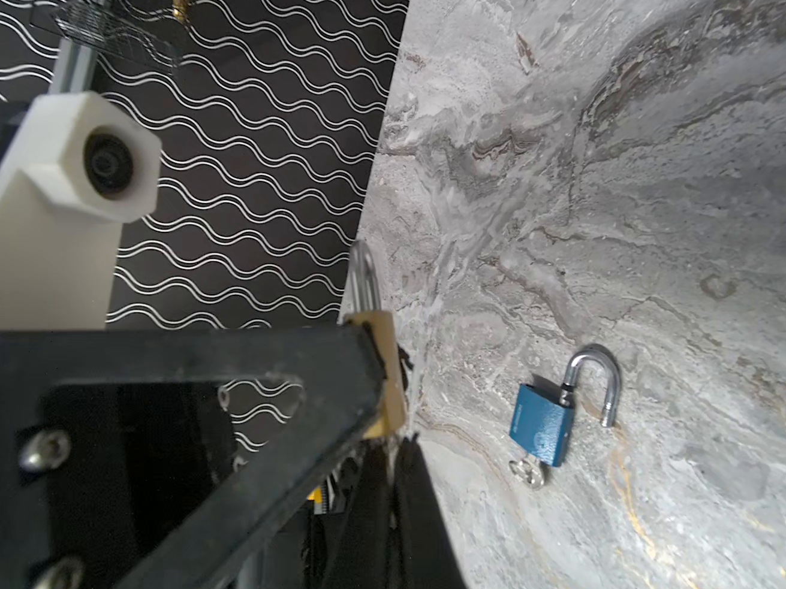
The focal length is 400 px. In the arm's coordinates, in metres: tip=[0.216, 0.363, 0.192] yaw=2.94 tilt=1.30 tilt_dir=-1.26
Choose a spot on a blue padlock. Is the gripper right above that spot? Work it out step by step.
Blue padlock: at (542, 417)
Going straight down, the gripper lands at: (388, 466)
Gap right in the picture: about -0.096 m (as if seen from straight overhead; perspective puts the point's pixel right of the landing spot)
Gap up in the picture: about 0.030 m
Picture right, in the arm's axes = (cos(yaw), sin(yaw)) = (cos(2.94), sin(2.94)) = (-0.980, 0.200)
Picture up, in the arm's axes = (-sin(yaw), cos(yaw)) = (-0.200, -0.980)
Move = gap right * picture right + gap up * picture up = -0.096 * (-0.980, 0.200) + 0.030 * (-0.200, -0.980) = (0.088, -0.049) m
Target = tip + move = (0.216, 0.363) + (0.088, -0.049) = (0.304, 0.314) m
Distance to move = sqrt(0.088^2 + (-0.049)^2) = 0.101 m
Lined up (within 0.02 m)? 0.101 >= 0.02, so no
